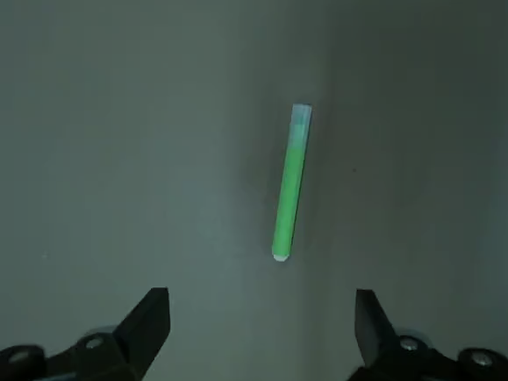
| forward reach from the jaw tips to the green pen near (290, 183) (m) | 0.13 |
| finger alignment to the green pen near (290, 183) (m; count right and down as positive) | 0.01, -0.04 |
